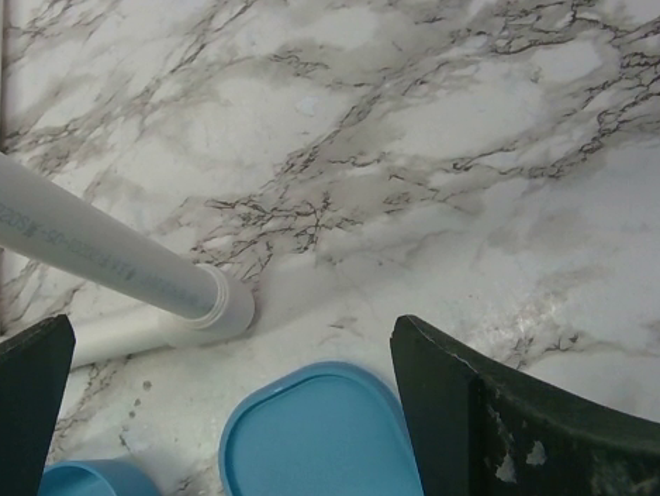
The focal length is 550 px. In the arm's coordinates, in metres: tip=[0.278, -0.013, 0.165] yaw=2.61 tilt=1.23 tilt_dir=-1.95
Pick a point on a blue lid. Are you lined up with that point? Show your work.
Blue lid: at (320, 475)
Spot straight below the gripper: (354, 380)
Gap right in the image: about -0.021 m
Gap up in the image: about -0.045 m
Image right, in the arm's axes = (cos(yaw), sin(yaw)) = (cos(2.61), sin(2.61)) = (-0.862, 0.507)
Image up, in the arm's axes = (-sin(yaw), cos(yaw)) = (-0.507, -0.862)
Move = gap right * image right + gap up * image up = -0.021 * (-0.862, 0.507) + (-0.045) * (-0.507, -0.862) = (0.041, 0.028) m
New position = tip + move = (0.278, -0.013) + (0.041, 0.028) = (0.319, 0.015) m
Length of the move = sqrt(0.041^2 + 0.028^2) = 0.050 m
Lined up (within 0.02 m)? 0.050 >= 0.02, so no
